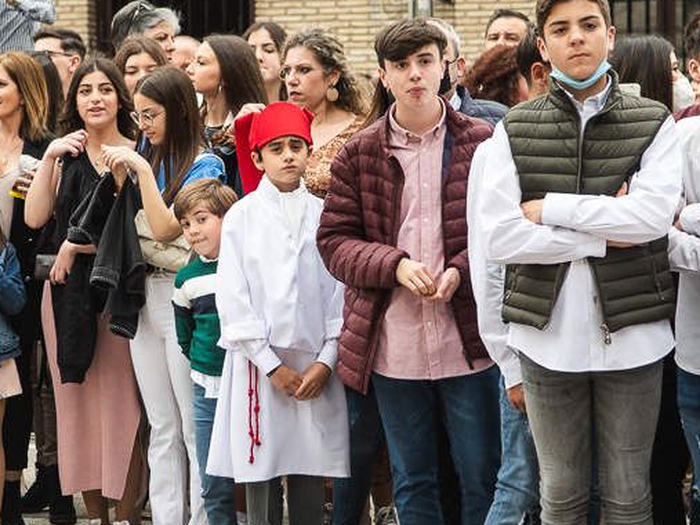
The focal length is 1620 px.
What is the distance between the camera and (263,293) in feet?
20.0

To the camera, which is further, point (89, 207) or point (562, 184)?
point (89, 207)

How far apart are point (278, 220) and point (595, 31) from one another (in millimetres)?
1567

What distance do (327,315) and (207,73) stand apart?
1.73 m

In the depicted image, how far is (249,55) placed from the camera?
24.4 feet

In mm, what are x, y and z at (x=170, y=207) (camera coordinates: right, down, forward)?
(-755, -230, 6793)

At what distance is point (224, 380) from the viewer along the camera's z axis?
244 inches

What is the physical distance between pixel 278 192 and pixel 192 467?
4.41ft

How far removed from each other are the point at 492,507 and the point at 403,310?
0.78m

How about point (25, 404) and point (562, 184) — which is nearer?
point (562, 184)

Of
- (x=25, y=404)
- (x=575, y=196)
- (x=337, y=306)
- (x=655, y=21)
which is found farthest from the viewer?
(x=655, y=21)

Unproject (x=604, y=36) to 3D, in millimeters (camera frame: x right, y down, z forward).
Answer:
(797, -709, 5134)

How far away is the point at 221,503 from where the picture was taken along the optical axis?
6.49m

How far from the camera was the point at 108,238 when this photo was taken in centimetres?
681

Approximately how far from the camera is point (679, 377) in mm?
5260

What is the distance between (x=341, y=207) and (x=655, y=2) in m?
11.6

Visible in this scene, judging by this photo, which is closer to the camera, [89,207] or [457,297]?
[457,297]

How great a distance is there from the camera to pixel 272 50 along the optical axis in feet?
27.4

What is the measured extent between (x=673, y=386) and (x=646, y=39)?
1448 mm

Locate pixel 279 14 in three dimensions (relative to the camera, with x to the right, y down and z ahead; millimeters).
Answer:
(-730, -2567, 16790)

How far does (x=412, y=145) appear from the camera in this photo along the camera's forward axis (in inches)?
228

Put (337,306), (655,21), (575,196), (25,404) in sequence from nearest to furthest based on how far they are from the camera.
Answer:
(575,196)
(337,306)
(25,404)
(655,21)

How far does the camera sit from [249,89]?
743cm
